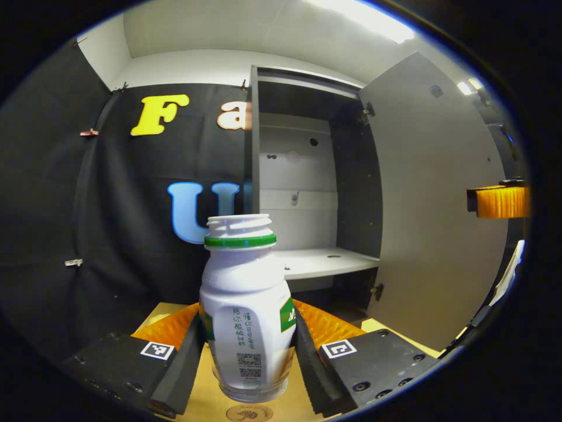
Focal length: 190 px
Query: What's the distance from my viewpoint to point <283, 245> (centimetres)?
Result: About 71.0 centimetres
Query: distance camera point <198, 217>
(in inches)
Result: About 29.4 inches
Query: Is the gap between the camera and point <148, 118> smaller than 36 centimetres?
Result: No
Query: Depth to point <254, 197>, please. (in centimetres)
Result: About 34.9 centimetres
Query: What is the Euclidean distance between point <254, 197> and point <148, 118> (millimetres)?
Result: About 860 millimetres
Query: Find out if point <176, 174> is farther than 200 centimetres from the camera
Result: No
